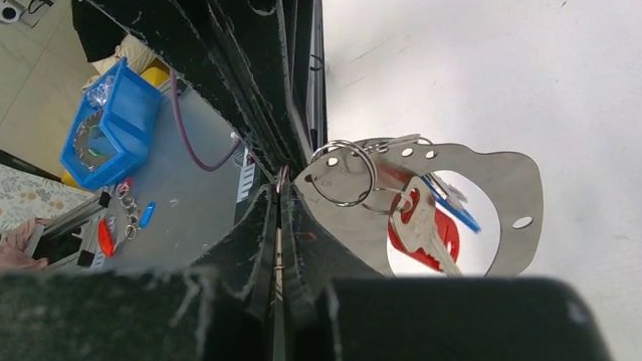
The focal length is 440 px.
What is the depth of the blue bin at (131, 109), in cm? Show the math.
Physical span ≈ 25.8 cm
Edge pixels: (91, 189), (135, 72)
Apparent span = √((135 - 91)² + (189 - 72)²) = 125 px
Depth = focal length · physical span / apparent span = 440 · 25.8 / 125 = 90.8 cm
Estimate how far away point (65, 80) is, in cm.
279.2
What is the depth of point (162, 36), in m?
0.117
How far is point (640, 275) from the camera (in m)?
0.264
